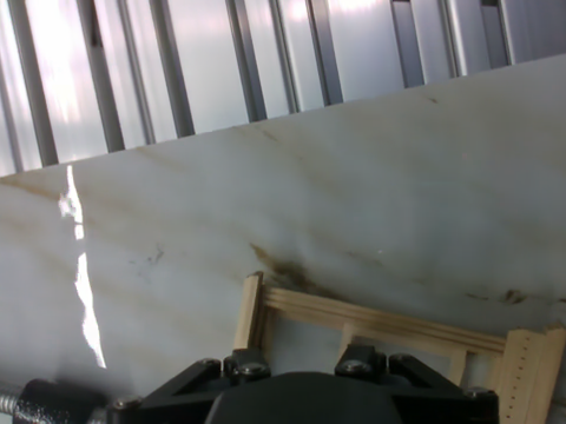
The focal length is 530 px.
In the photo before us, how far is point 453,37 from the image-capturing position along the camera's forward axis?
25.0cm

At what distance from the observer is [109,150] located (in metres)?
0.29

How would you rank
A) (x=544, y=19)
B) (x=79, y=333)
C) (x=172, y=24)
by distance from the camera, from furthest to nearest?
(x=79, y=333) → (x=172, y=24) → (x=544, y=19)

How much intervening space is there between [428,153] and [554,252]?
75 millimetres

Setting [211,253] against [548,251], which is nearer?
[548,251]

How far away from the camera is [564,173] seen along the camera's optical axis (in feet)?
0.80

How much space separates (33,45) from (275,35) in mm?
134

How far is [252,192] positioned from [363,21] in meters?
0.10

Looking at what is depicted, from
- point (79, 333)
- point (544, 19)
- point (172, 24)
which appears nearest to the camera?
point (544, 19)

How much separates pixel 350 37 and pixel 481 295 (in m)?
0.14

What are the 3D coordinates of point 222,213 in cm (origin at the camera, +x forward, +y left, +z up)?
(28.2, 3.2, -0.1)

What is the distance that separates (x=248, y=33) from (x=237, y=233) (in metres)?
0.10

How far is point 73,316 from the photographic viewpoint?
306mm

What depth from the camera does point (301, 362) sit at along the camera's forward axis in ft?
0.91

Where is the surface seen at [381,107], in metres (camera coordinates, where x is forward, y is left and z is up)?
(0.258, -0.048, 0.051)

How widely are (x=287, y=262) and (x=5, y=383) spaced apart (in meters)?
0.18

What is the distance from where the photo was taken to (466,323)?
0.26 meters

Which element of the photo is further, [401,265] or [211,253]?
[211,253]

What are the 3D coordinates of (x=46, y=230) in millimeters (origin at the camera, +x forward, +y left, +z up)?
(304, 131, -10)

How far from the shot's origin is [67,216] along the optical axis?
301 millimetres

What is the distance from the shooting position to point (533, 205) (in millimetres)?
247

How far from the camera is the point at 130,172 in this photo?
29.1 cm

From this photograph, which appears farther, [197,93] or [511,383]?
[197,93]
